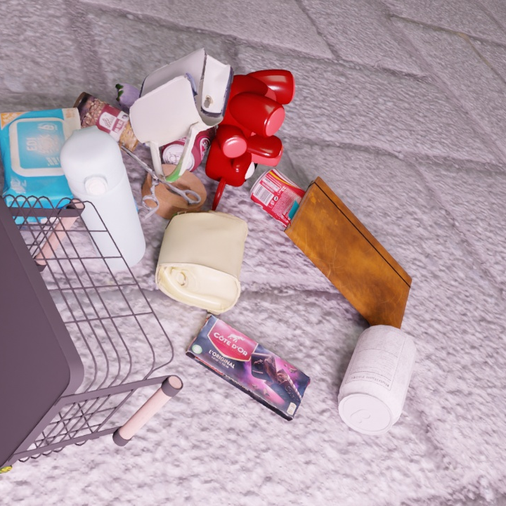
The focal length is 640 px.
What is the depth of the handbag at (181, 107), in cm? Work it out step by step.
Opposite edges: (230, 67), (155, 173)
Real size ≈ 18.3 cm
Apparent size = √((230 − 155)² + (173 − 67)²) = 130 px
Distance from the camera = focal length × real size / apparent size = 640 × 18.3 / 130 = 90.1 cm
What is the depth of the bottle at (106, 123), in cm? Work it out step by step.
Opposite edges: (73, 105), (135, 136)
Real size ≈ 10.5 cm
Apparent size = √((135 − 73)² + (136 − 105)²) = 69 px
Distance from the camera = focal length × real size / apparent size = 640 × 10.5 / 69 = 97.4 cm
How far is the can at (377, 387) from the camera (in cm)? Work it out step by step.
Opposite edges: (391, 326), (361, 433)
Real size ≈ 14.3 cm
Apparent size = √((391 − 361)² + (433 − 326)²) = 111 px
Distance from the camera = focal length × real size / apparent size = 640 × 14.3 / 111 = 82.5 cm
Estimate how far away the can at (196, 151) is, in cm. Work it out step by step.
Opposite edges: (160, 154), (215, 133)
Real size ≈ 9.4 cm
Apparent size = √((215 − 160)² + (154 − 133)²) = 59 px
Distance from the camera = focal length × real size / apparent size = 640 × 9.4 / 59 = 102.0 cm
